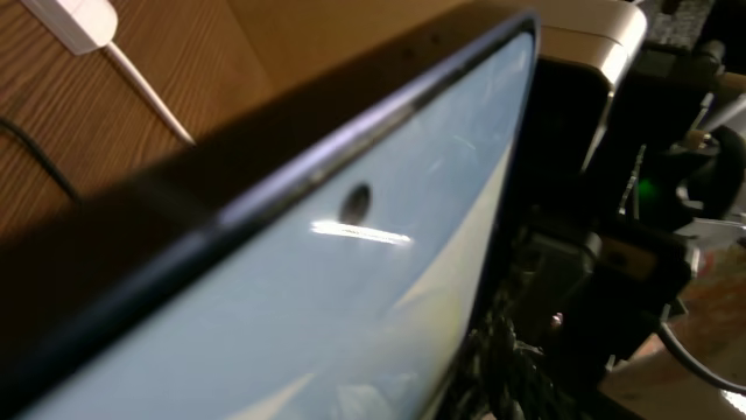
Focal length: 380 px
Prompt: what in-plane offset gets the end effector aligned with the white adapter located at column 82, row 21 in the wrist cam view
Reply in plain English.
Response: Shift 23.0 cm left and 7.6 cm up.

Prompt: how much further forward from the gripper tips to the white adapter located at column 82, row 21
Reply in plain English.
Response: 26.0 cm.

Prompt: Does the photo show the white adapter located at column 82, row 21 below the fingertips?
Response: No.

